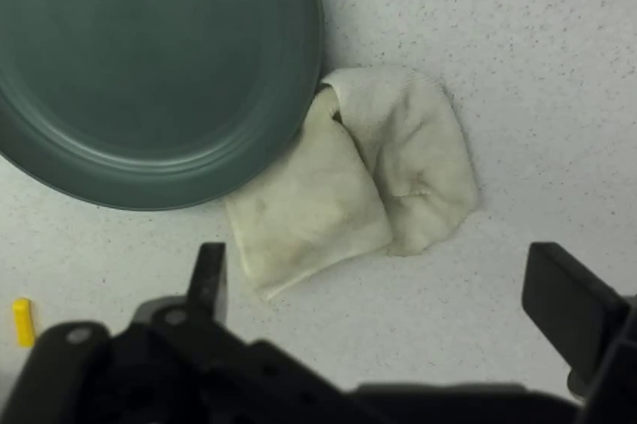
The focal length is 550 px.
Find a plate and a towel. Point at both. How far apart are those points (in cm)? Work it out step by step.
Plate: pixel (124, 29), depth ≈ 36.7 cm
Towel: pixel (366, 191), depth ≈ 37.3 cm
Gap in the image plane ≈ 19.4 cm
Depth gap = 37.3 - 36.7 = 0.6 cm
Straight-line distance = √(gap in the image plane² + depth gap²) = √(19.4² + 0.6²) = 19.4 cm
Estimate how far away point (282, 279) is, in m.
0.410
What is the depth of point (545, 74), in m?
0.363
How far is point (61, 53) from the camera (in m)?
0.378
